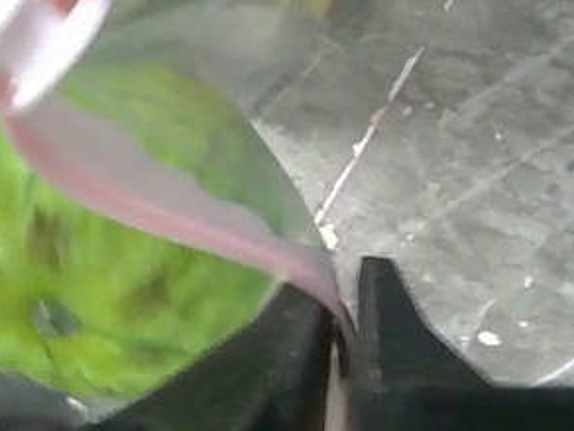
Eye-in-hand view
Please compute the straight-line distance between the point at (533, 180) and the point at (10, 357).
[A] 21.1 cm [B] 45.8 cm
A
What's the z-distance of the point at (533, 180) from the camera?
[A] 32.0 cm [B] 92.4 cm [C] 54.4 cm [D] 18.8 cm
A
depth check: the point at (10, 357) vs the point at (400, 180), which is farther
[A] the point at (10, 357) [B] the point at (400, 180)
B
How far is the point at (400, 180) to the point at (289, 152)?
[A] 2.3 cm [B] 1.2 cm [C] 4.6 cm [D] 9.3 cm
C
